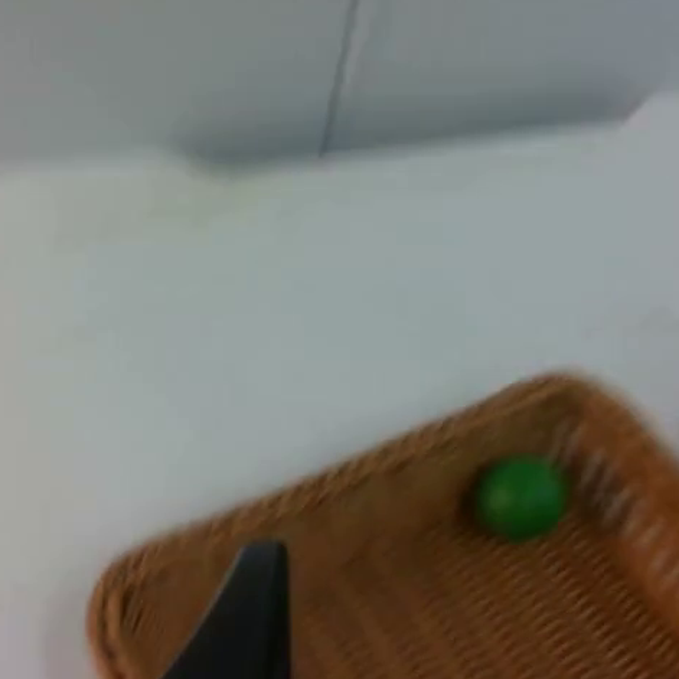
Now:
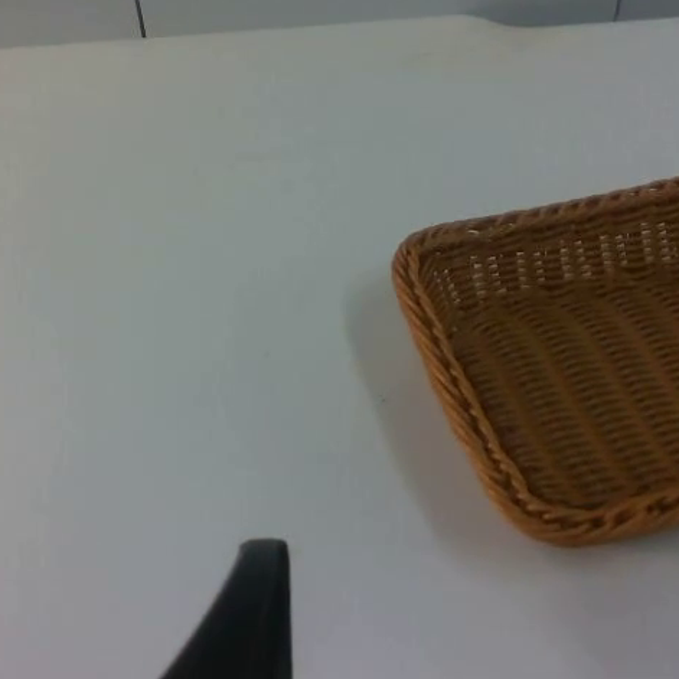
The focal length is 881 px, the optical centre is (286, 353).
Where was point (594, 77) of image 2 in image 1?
[301, 251]
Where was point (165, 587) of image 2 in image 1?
out of view
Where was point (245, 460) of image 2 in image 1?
out of view
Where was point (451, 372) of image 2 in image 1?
out of view
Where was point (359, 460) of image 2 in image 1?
out of view
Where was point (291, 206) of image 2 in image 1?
out of view
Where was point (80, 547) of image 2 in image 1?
out of view
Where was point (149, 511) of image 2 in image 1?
out of view
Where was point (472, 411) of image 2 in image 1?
out of view
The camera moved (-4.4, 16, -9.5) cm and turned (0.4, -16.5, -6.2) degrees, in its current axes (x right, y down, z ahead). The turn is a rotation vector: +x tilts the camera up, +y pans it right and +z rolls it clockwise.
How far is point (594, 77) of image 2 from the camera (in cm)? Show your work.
Same point in image 1: (301, 251)
Lens distortion: small
Corrected for the turn = (301, 251) rotated by (-0.4, 16.5, 6.2) degrees = (574, 269)
Parallax in y = 269 − 77 = 192 px
Pixels from centre = 269 − 353 = -84 px
Depth = (focal length × move down − pixels from centre × move ahead) ÷ parallax = (881 × 16 − (-84) × (-9.5)) ÷ 192 = (14096 − 798) ÷ 192 = 13298 ÷ 192 = 69.3 cm
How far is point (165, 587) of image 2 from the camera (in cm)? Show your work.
Same point in image 1: out of view, so can't triangulate
Depth by eye ≈ 43.3 cm
